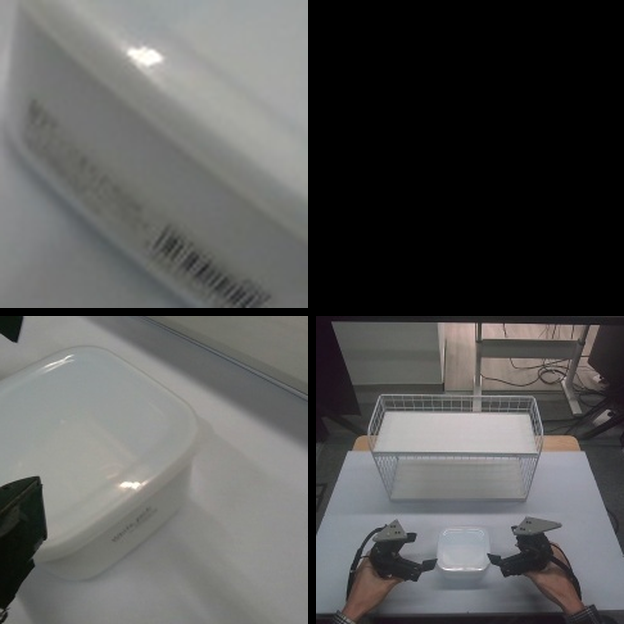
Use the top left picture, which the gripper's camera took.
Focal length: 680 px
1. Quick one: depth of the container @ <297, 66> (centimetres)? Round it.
approximately 13 centimetres
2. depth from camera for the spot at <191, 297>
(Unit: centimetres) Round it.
approximately 16 centimetres
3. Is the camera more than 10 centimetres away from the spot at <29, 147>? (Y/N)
Y
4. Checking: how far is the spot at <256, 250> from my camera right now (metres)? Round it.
approximately 0.13 metres
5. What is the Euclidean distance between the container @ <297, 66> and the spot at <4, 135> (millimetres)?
approximately 84 millimetres
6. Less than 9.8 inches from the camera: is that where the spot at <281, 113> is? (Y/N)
Y
